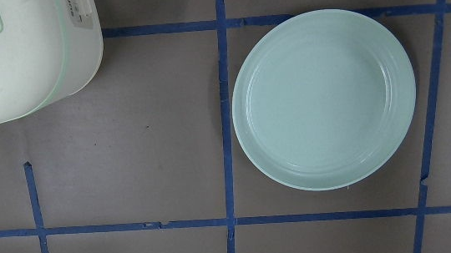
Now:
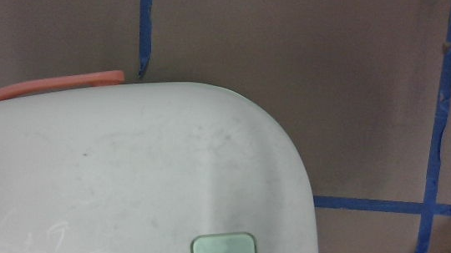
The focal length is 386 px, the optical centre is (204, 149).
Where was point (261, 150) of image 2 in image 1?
out of view
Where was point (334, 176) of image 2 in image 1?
[147, 7]
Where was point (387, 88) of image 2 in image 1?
out of view
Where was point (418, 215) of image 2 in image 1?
[215, 30]
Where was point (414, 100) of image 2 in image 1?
out of view
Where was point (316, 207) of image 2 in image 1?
[139, 35]
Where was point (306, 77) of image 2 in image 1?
out of view
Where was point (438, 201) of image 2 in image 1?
[227, 17]
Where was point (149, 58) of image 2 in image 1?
out of view
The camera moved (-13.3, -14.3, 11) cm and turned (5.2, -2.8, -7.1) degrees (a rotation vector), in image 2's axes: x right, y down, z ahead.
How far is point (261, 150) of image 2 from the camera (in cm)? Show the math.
In image 1: out of view, so can't triangulate
Depth ≈ 14.8 cm
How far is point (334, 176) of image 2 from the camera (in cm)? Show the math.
In image 1: (147, 7)
Lens distortion: small
With the camera's turn undone = (147, 7) rotated by (-5.2, 2.8, 7.1) degrees = (183, 42)
Shift in x = 183 - 334 = -151 px
Pixels from centre = 183 - 204 = -21 px
Depth = (focal length * move right - pixels from centre * move ahead) / shift = (386 * (-13.3) - (-21) * 11) / (-151) = (-5133.8 - (-231)) / (-151) = -4902.8 / (-151) = 32.5 cm
